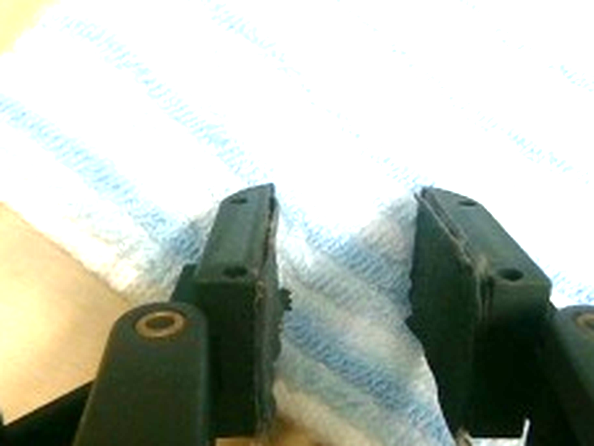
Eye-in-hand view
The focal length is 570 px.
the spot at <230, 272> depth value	8 centimeters
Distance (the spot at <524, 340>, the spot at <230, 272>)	4 centimeters
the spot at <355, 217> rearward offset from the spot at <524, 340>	3 centimeters
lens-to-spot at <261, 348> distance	8 centimeters
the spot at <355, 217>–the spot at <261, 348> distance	4 centimeters
